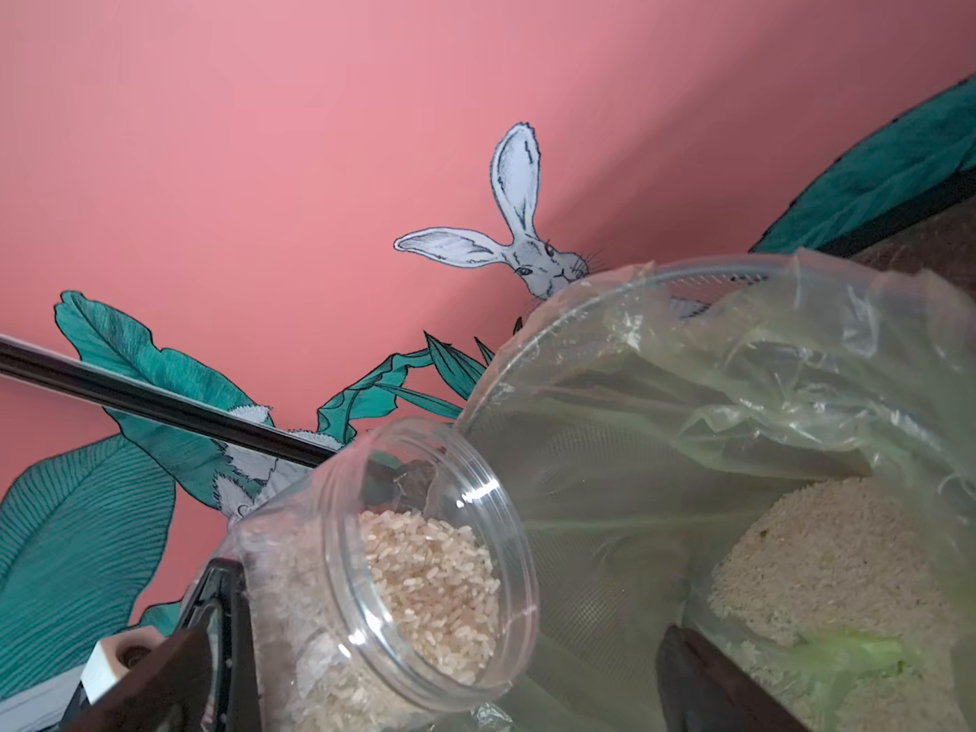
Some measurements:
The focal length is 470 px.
For the shortest reach from an image edge to the bagged bin @ [647, 424], should the arm enter from the right or left edge? -> right
Which border of the image, right or left, is farther from the bagged bin @ [647, 424]? -> left
